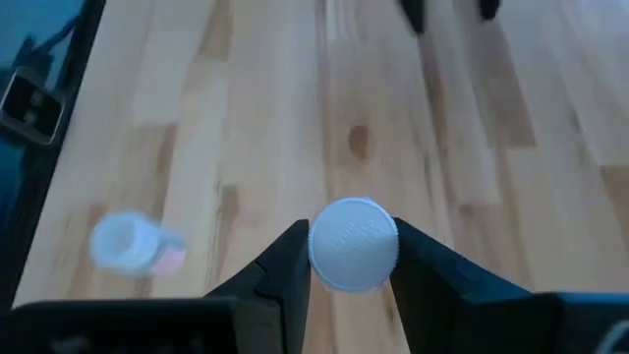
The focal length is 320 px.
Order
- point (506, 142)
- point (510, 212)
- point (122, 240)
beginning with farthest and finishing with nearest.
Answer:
1. point (506, 142)
2. point (510, 212)
3. point (122, 240)

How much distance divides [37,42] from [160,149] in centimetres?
14.0

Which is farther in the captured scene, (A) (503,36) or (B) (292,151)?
(A) (503,36)

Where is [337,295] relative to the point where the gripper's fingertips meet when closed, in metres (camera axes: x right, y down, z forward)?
(0.002, 0.064, 0.114)

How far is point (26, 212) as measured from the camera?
0.799ft

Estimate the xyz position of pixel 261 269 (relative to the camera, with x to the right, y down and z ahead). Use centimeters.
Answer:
(-1.3, 2.0, 6.9)

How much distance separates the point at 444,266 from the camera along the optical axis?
0.070 m

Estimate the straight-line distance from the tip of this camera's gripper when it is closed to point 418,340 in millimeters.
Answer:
41

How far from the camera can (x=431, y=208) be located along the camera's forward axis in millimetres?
248

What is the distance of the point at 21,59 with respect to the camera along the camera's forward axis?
0.248 metres

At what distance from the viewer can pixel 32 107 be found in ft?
0.784

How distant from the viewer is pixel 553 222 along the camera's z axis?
24.4 cm

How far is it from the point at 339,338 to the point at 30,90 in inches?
11.51

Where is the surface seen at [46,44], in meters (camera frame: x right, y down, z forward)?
(-0.238, -0.116, 0.273)

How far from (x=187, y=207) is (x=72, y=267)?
90 mm

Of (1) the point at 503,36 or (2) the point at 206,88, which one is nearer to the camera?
(2) the point at 206,88

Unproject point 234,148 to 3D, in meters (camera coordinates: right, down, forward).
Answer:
(-0.072, -0.025, 0.266)

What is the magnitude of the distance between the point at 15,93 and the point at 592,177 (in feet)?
1.473

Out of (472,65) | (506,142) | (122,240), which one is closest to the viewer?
(122,240)

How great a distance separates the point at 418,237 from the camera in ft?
0.288

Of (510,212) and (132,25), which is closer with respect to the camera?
(510,212)

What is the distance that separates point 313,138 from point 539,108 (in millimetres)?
205

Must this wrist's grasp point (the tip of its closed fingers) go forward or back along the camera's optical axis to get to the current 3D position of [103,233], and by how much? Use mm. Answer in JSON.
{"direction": "forward", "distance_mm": 69}

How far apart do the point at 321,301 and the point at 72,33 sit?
34.4 centimetres

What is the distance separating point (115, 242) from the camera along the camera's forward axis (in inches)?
6.99

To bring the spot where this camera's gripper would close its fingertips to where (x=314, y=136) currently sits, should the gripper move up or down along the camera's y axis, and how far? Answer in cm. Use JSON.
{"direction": "up", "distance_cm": 5.5}

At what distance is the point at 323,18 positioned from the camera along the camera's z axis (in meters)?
0.320
